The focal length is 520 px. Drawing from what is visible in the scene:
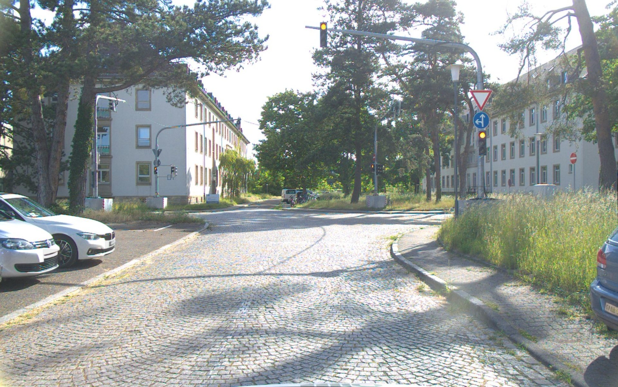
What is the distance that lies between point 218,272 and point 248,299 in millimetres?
2742

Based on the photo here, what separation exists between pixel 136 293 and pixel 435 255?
6.75 metres

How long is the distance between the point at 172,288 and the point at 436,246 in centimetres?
805

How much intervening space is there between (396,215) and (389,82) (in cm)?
1494

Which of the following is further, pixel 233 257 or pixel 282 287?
pixel 233 257

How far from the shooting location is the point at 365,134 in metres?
48.7

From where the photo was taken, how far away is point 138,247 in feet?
48.0

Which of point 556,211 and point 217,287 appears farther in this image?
point 556,211

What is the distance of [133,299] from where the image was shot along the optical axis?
754 centimetres

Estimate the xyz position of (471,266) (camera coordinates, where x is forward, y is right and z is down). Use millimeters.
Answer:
(9996, 3020, 1402)

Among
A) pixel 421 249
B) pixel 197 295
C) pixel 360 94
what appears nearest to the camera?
pixel 197 295

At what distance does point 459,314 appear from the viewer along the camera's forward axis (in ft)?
22.4

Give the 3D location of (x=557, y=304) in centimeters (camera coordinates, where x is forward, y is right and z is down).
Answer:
(670, 314, 140)

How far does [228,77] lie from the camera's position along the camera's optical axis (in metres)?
23.1

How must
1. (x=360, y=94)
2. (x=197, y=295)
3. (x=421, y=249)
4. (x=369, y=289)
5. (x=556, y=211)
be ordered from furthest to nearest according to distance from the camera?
1. (x=360, y=94)
2. (x=421, y=249)
3. (x=556, y=211)
4. (x=369, y=289)
5. (x=197, y=295)

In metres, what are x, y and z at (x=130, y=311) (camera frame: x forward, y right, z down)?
(6.78, -2.39, 1.50)

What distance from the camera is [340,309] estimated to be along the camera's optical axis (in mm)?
6864

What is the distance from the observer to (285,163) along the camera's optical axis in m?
59.7

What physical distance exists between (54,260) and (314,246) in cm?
721

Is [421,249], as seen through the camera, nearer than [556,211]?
No

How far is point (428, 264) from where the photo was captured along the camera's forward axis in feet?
34.9

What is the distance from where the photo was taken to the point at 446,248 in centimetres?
1324

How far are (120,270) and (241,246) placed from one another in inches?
167
